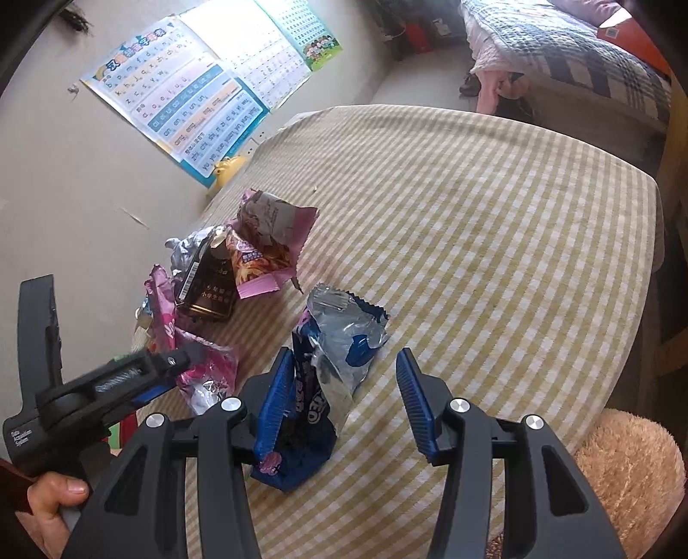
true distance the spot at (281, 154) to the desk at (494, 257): 325 millimeters
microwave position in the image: not in frame
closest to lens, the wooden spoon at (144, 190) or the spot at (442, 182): not in this picture
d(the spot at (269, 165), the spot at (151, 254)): 456 millimeters
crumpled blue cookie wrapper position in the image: (300, 447)
